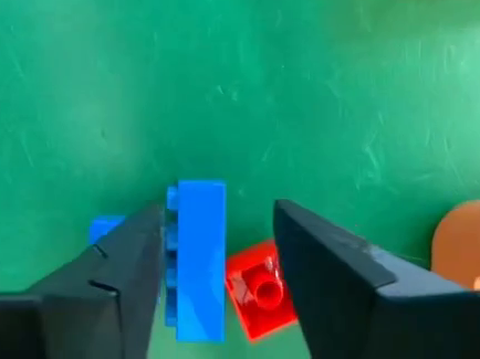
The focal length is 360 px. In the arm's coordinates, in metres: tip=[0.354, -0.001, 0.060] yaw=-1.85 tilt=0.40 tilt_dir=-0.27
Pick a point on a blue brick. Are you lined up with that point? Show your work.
Blue brick: at (196, 262)
Going straight down, the gripper lands at: (225, 218)
Error right in the picture ≈ -0.010 m
Error up in the picture ≈ -0.013 m
Picture right, in the arm's axes = (cos(yaw), sin(yaw)) = (cos(-1.85), sin(-1.85)) = (-0.276, -0.961)
Picture up, in the arm's axes = (-sin(yaw), cos(yaw)) = (0.961, -0.276)
Move = error right × picture right + error up × picture up = -0.010 × (-0.276, -0.961) + (-0.013) × (0.961, -0.276) = (-0.010, 0.013) m
Goal = tip + move = (0.354, -0.001) + (-0.010, 0.013) = (0.344, 0.012) m
Length of the move = √((-0.010)² + 0.013²) = 0.016 m
Lined up (within 0.02 m)? 0.016 < 0.02, so yes
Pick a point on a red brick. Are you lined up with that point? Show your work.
Red brick: at (260, 288)
Going straight down, the gripper lands at: (225, 218)
Error right in the picture ≈ 0.018 m
Error up in the picture ≈ -0.035 m
Picture right, in the arm's axes = (cos(yaw), sin(yaw)) = (cos(-1.85), sin(-1.85)) = (-0.276, -0.961)
Picture up, in the arm's axes = (-sin(yaw), cos(yaw)) = (0.961, -0.276)
Move = error right × picture right + error up × picture up = 0.018 × (-0.276, -0.961) + (-0.035) × (0.961, -0.276) = (-0.039, -0.008) m
Goal = tip + move = (0.354, -0.001) + (-0.039, -0.008) = (0.315, -0.009) m
Length of the move = √((-0.039)² + (-0.008)²) = 0.040 m
Lined up (within 0.02 m)? 0.040 ≥ 0.02, so no
